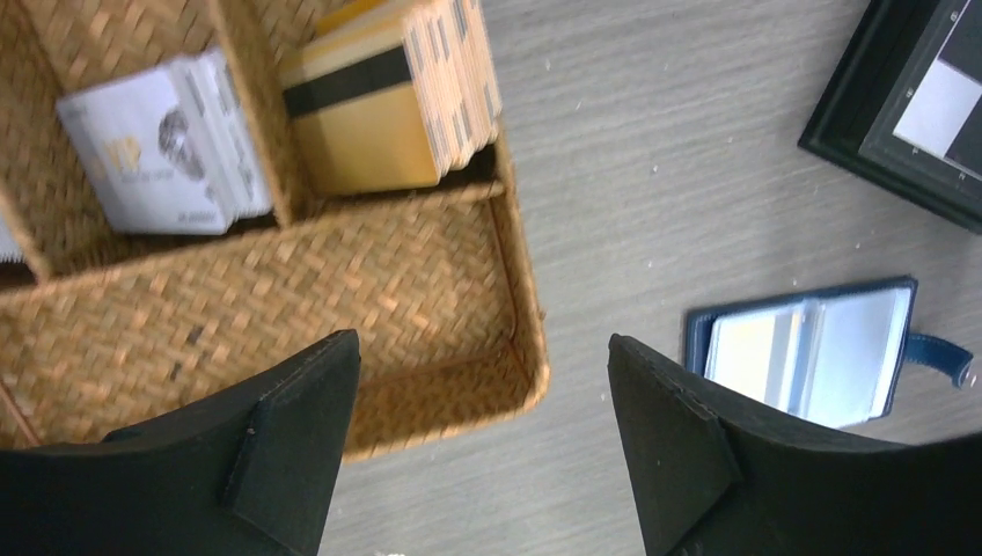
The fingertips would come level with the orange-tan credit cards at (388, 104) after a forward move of 7.7 centimetres.
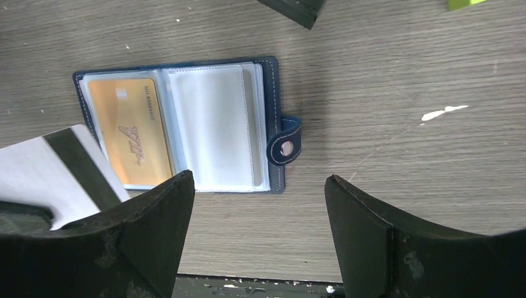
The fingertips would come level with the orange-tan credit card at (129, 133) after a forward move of 6.0 centimetres.
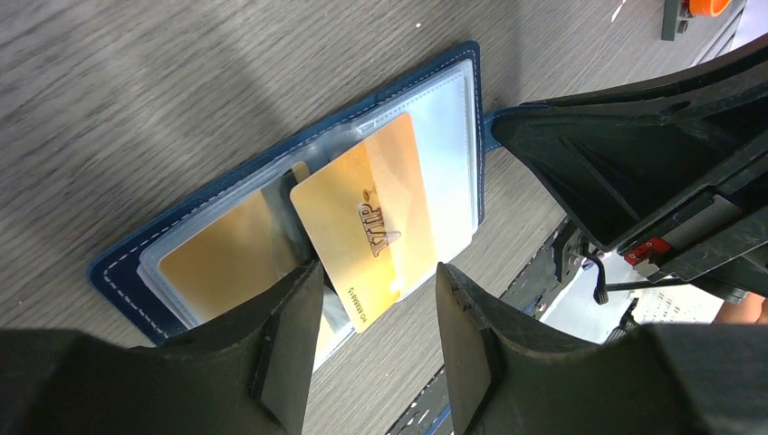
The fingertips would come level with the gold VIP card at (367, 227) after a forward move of 1.5 centimetres.
